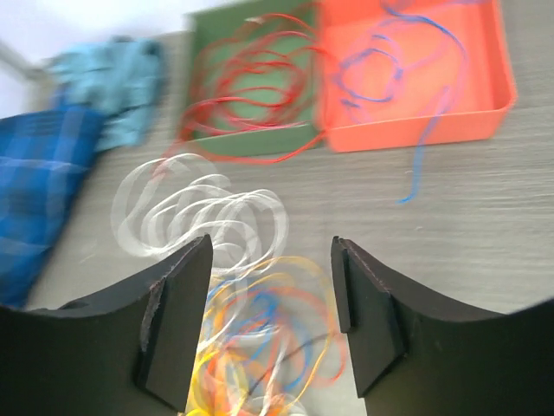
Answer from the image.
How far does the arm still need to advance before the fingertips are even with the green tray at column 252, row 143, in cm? Around 24.4 cm
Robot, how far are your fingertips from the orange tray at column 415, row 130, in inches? Around 10.2 in
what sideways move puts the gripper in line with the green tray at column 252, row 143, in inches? 1.2 in left
